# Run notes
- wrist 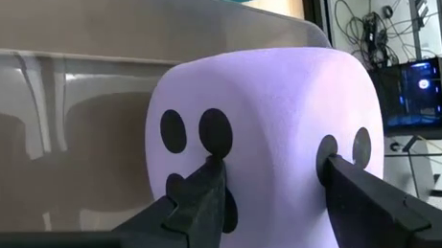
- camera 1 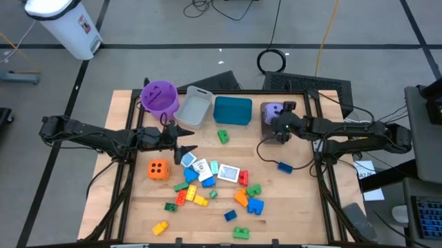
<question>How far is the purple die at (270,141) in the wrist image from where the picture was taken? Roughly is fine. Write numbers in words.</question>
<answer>nine centimetres</answer>
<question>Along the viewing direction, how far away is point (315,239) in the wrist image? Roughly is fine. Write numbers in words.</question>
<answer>nine centimetres</answer>
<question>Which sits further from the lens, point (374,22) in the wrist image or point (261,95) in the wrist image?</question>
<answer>point (374,22) in the wrist image</answer>
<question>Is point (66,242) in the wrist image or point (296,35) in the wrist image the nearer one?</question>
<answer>point (66,242) in the wrist image</answer>
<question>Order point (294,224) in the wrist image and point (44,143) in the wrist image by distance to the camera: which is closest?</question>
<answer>point (294,224) in the wrist image</answer>
